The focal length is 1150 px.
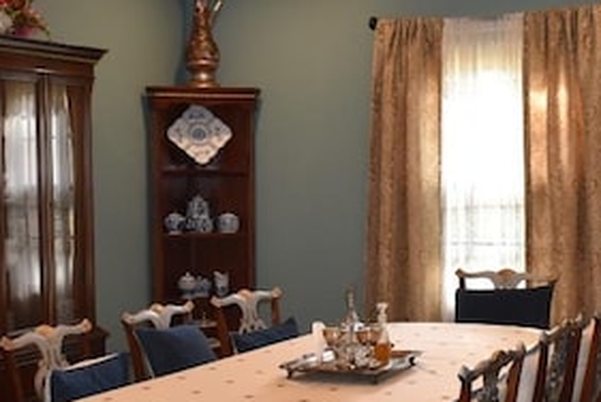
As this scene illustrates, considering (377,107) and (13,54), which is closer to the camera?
(13,54)

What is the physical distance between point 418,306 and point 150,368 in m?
2.47

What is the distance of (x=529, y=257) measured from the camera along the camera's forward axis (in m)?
6.08

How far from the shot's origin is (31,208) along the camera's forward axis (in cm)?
511

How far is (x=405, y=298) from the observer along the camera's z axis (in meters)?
6.36

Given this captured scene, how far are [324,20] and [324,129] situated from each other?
2.06 feet

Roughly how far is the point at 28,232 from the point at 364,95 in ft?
7.47

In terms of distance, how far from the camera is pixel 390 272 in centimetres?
636

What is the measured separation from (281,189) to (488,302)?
1.99 meters

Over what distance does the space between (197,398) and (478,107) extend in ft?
10.7

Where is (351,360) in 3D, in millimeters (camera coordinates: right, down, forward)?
(169, 525, 3761)

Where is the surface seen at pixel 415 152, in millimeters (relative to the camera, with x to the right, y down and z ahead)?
(639, -266, 6326)

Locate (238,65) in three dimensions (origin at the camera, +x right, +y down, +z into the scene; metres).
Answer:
(-0.37, -0.81, 6.88)

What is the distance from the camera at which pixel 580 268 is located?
5.95 m

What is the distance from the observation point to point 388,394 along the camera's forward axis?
345cm

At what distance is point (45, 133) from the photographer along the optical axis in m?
5.18

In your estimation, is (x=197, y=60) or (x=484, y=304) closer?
(x=484, y=304)

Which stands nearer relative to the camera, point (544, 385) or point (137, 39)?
point (544, 385)

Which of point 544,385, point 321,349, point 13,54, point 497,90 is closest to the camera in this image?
point 544,385

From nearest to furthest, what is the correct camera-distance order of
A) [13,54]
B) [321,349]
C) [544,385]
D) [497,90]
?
[544,385]
[321,349]
[13,54]
[497,90]

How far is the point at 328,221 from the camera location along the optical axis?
6.68 metres

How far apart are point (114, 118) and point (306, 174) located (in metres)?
1.16

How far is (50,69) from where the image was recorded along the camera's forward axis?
5174 mm
